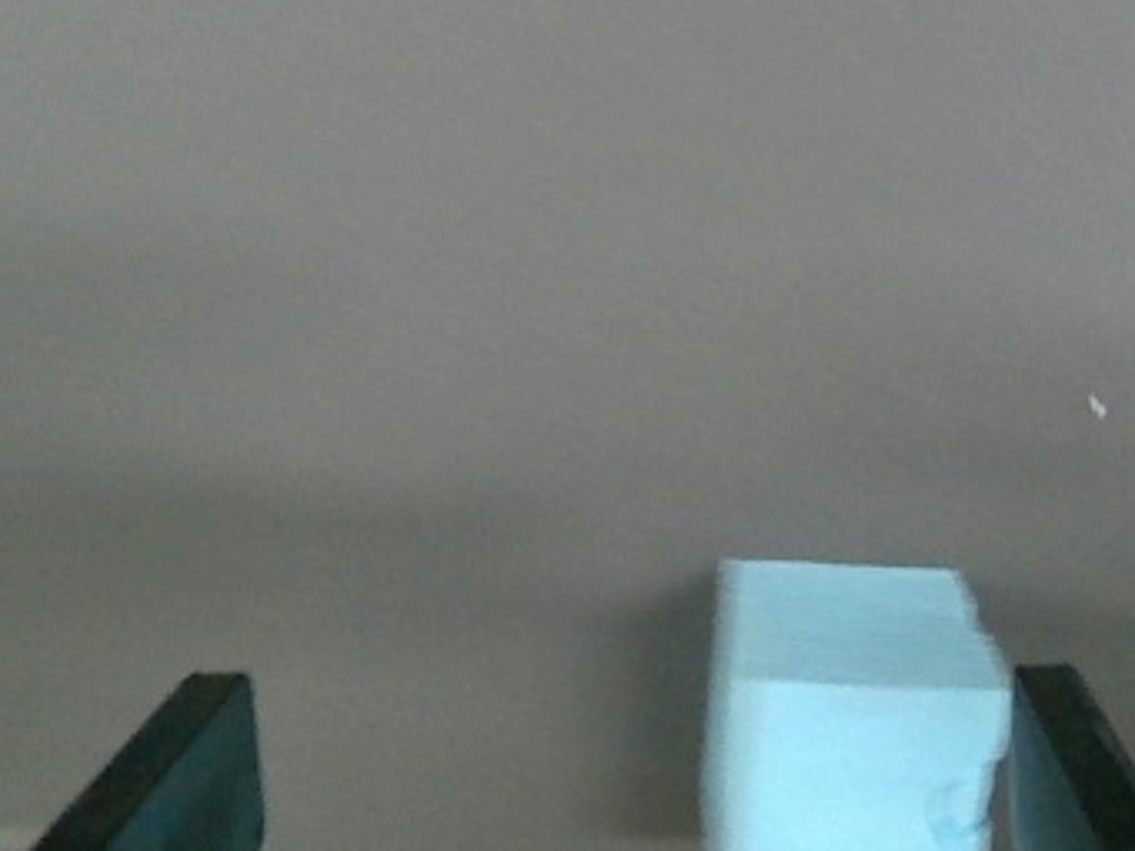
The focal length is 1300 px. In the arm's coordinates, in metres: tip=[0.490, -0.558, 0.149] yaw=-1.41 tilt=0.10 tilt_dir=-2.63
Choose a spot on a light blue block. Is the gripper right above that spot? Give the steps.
Light blue block: at (852, 752)
Going straight down, the gripper lands at: (658, 398)
Error right in the image ≈ 0.042 m
Error up in the image ≈ -0.066 m
Image right, in the arm's axes = (cos(yaw), sin(yaw)) = (cos(-1.41), sin(-1.41)) = (0.160, -0.987)
Image up, in the arm's axes = (-sin(yaw), cos(yaw)) = (0.987, 0.160)
Move = error right · image right + error up · image up = 0.042 · (0.160, -0.987) + (-0.066) · (0.987, 0.160) = (-0.058, -0.052) m
New position = tip + move = (0.490, -0.558) + (-0.058, -0.052) = (0.432, -0.610) m
Distance to move = √((-0.058)² + (-0.052)²) = 0.078 m
Lined up (within 0.02 m)? 0.078 ≥ 0.02, so no
